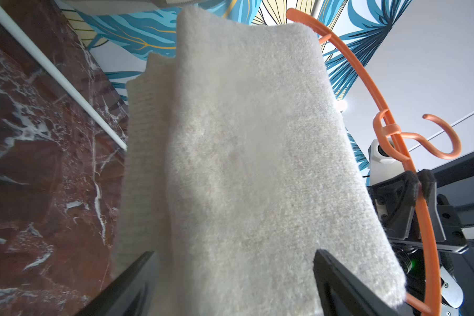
The horizontal and vertical correction to target the hook at 390,129 is 177 millimeters right and 23 millimeters up.
From where the picture was taken, the hook at 390,129 is about 200 millimeters away.
